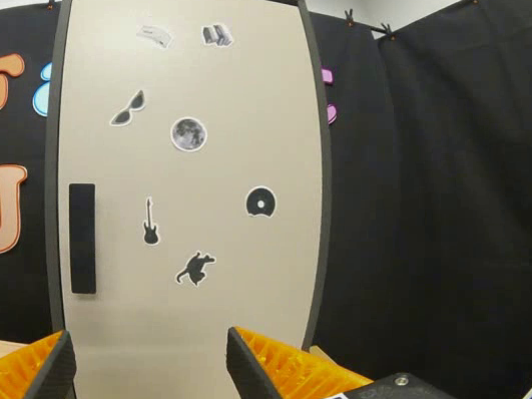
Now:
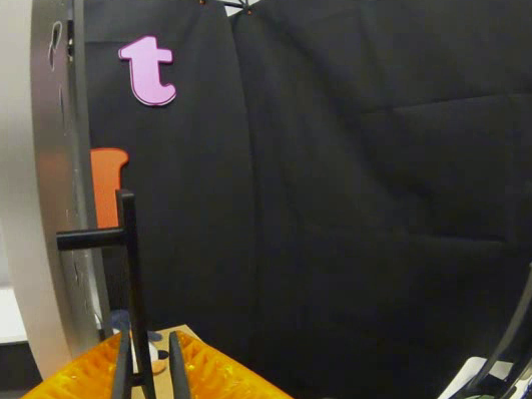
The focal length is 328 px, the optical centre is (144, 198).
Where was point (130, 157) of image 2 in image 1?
hidden
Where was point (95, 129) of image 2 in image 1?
hidden
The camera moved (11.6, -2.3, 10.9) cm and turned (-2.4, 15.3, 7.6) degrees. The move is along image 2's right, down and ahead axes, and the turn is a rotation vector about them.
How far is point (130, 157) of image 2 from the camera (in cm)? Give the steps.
Same point in image 1: hidden, so can't triangulate
Estimated depth ≈ 81.1 cm
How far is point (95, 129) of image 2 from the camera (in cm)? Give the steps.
Same point in image 1: hidden, so can't triangulate
Estimated depth ≈ 78.0 cm
